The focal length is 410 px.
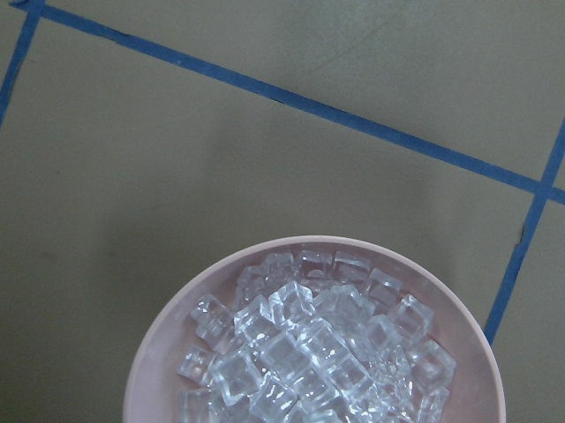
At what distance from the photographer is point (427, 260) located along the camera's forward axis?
12.23 inches

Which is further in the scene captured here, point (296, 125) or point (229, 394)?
point (296, 125)

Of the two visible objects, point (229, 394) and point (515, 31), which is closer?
point (229, 394)

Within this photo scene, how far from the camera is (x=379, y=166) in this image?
30.8 centimetres

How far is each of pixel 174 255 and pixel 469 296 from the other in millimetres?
227

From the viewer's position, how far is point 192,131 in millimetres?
307

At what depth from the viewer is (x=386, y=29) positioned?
30.5 cm

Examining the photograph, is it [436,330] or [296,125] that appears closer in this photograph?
[436,330]

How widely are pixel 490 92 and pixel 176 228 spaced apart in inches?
10.15

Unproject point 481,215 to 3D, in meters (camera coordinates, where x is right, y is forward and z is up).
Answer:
(0.150, 0.310, -0.004)

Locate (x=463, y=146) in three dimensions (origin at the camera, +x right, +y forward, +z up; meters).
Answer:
(0.135, 0.308, 0.048)

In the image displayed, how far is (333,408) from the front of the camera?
25.4 centimetres

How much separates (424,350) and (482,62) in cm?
21.4

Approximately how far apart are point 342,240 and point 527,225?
18.3 cm

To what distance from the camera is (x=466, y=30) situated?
0.305m

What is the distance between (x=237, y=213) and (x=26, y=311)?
7.01 inches

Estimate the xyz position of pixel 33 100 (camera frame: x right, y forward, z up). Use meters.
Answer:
(-0.188, 0.305, 0.082)

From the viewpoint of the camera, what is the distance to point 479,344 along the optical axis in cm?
21.7

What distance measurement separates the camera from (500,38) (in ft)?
1.001

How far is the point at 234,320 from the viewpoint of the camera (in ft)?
0.863

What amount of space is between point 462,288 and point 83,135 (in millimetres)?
309
